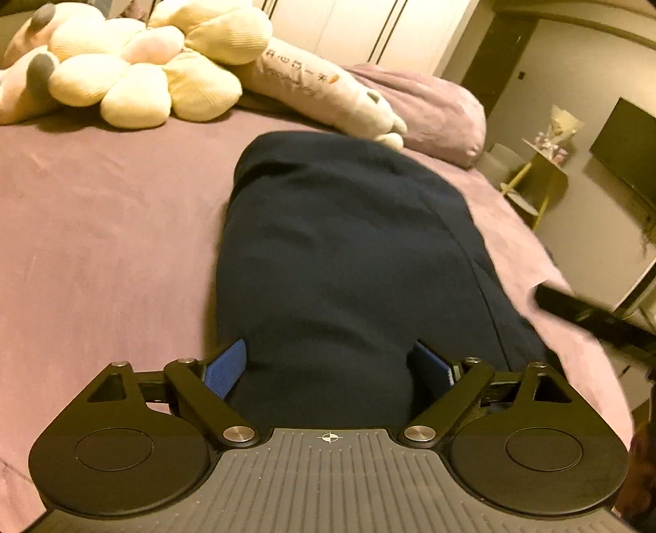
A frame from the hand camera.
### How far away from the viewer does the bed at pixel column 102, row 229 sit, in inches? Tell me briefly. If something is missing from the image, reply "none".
10.1 inches or so.

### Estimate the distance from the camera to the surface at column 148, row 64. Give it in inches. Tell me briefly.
Its depth is about 17.3 inches.

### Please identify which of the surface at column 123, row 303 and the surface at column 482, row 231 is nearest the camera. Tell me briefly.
the surface at column 123, row 303

